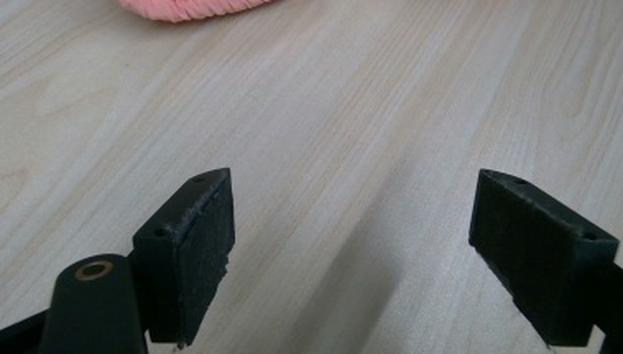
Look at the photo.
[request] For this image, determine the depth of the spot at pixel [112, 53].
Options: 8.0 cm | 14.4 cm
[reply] 14.4 cm
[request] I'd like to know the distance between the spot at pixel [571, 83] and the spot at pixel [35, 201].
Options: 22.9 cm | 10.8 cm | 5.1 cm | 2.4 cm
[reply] 22.9 cm
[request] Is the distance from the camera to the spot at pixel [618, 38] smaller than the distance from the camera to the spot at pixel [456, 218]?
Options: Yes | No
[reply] No
